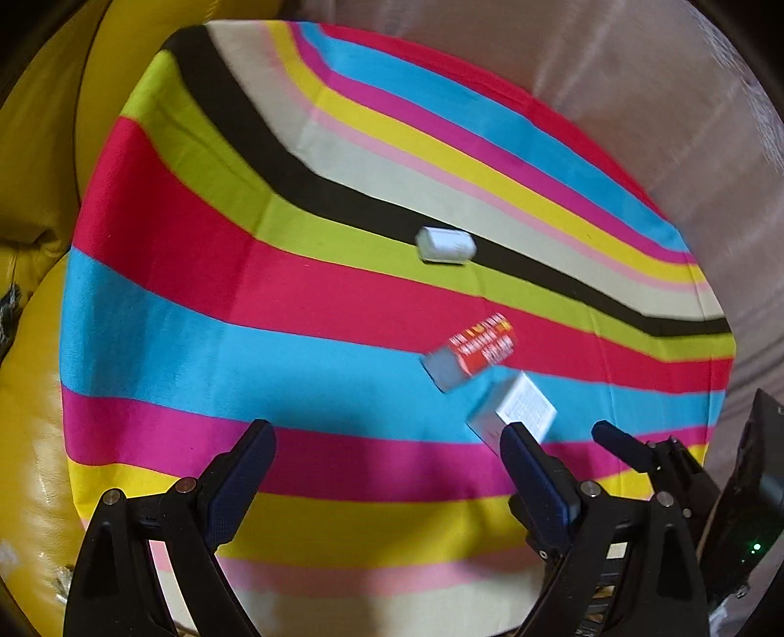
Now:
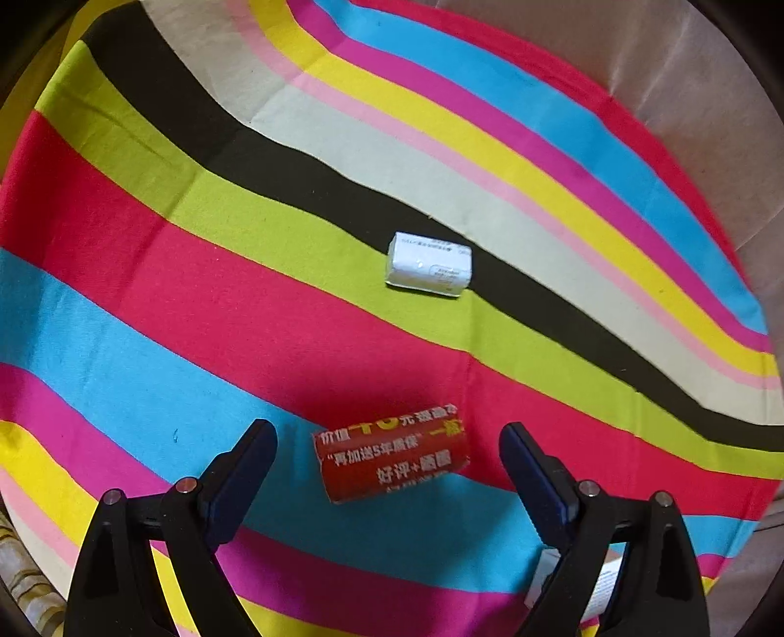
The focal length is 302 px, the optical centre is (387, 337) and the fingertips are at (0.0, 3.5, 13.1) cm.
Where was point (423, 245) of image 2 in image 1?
[443, 234]
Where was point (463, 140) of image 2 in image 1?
[432, 152]
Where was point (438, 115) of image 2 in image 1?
[411, 134]
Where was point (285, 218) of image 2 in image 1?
[341, 230]
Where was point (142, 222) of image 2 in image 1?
[236, 239]
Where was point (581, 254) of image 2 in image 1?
[527, 222]
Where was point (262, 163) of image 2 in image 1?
[313, 188]
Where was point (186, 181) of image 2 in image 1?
[264, 202]
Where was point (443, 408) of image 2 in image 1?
[498, 316]
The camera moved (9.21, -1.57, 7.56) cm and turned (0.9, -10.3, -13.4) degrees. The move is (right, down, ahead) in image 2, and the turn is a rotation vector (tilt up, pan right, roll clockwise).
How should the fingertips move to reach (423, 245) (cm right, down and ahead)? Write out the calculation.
In image 1: (443, 234)
Lens distortion: small
With the camera's turn undone = (443, 234) rotated by (-0.9, 10.3, 13.4) degrees = (524, 256)
Parallax in x = 524 - 423 = 101 px
Pixels from centre = 524 - 387 = 137 px
Depth = (focal length * move right - pixels from centre * move ahead) / parallax = (302 * 9.21 - 137 * 7.56) / 101 = (2781.42 - 1035.72) / 101 = 1745.7 / 101 = 17.3 cm
Right of the camera: about 2.1 cm
Down from the camera: about -5.4 cm
From the fingertips = (right, down, depth) - fingertips = (2.1, -5.4, 17.3) - (0.0, 3.5, 13.1) = (2.1, -8.9, 4.2) cm
Is that point where the fingertips would close? no
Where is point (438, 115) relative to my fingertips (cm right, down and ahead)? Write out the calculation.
In image 1: (411, 134)
Lens distortion: too large to triangulate
Depth by eye: about 21.3 cm
Right of the camera: about 4.6 cm
Down from the camera: about -19.8 cm
From the fingertips = (right, down, depth) - fingertips = (4.6, -19.8, 21.3) - (0.0, 3.5, 13.1) = (4.6, -23.3, 8.2) cm
Is that point where the fingertips would close? no
